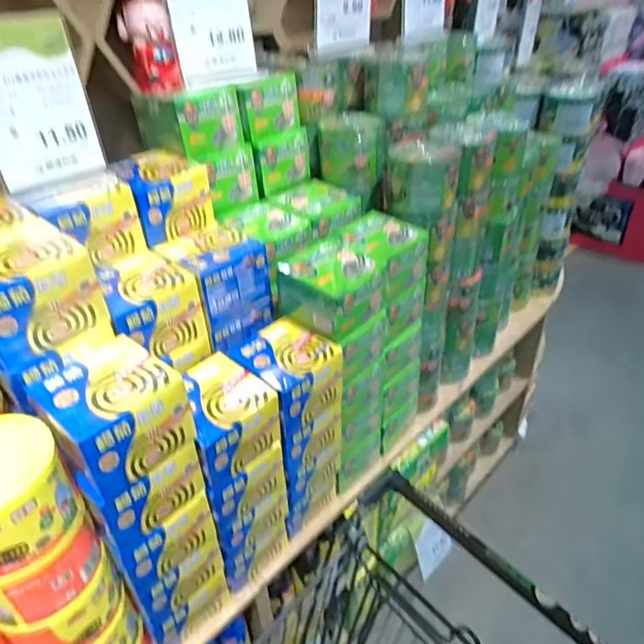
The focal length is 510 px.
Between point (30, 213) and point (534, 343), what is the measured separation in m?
1.687

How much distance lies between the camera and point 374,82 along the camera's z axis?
104.1cm

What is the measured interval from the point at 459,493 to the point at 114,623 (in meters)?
1.461

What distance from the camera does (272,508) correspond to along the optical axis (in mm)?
898

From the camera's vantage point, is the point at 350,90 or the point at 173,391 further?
the point at 350,90

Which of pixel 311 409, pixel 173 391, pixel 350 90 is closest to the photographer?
pixel 173 391

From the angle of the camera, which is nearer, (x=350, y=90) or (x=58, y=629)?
(x=58, y=629)

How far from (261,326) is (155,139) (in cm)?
39.1

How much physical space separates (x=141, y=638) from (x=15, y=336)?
1.722 feet

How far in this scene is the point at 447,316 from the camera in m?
1.202

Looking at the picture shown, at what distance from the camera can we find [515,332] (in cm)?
167.9

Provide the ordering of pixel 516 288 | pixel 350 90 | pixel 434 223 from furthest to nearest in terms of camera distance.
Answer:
1. pixel 516 288
2. pixel 350 90
3. pixel 434 223

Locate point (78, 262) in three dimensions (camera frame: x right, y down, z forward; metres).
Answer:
(-0.288, -0.070, 0.599)

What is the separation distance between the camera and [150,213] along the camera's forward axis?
2.655ft

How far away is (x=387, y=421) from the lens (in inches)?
45.32

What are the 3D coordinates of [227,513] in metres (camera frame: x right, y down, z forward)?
(-0.147, 0.296, 0.786)

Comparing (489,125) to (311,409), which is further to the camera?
(489,125)

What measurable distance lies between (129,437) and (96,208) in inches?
14.21

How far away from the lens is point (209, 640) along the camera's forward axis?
91.0cm

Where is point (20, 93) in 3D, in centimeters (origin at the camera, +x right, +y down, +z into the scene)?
(-39.9, -30.2, 67.1)

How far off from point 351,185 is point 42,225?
0.620 metres

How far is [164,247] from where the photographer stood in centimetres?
83.5

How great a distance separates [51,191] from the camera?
29.51 inches
